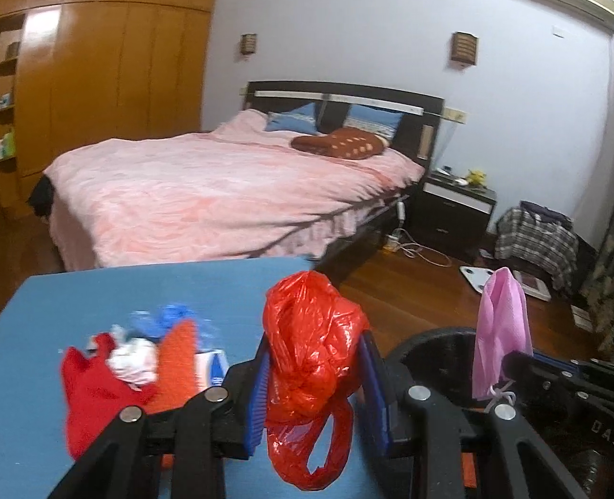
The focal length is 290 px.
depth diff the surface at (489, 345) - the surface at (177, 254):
-0.451 metres
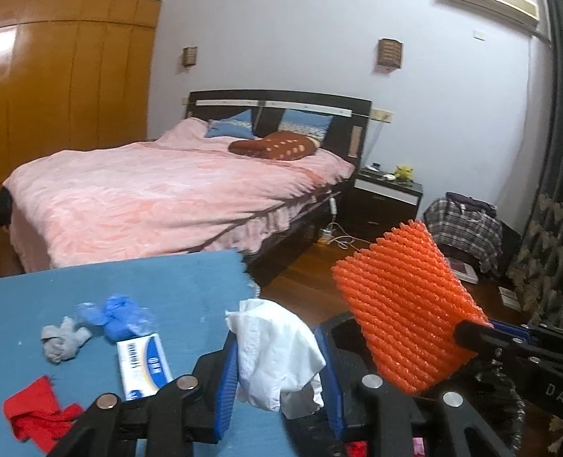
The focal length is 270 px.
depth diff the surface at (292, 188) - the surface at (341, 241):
-0.606 metres
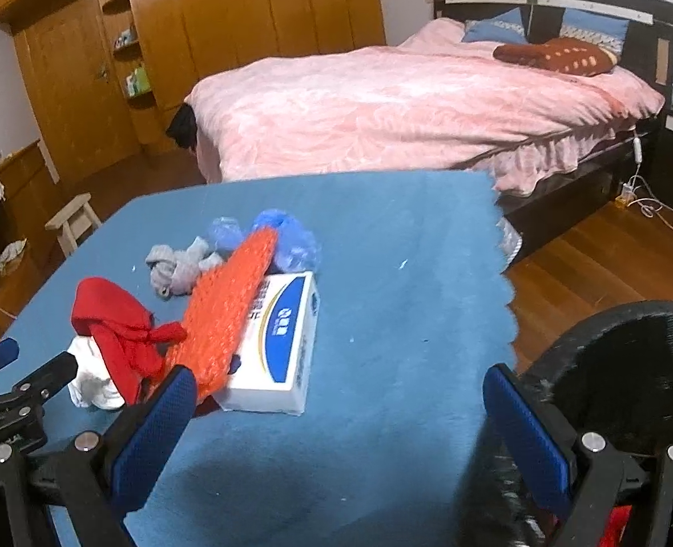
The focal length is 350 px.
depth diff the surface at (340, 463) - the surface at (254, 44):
-2.365 metres
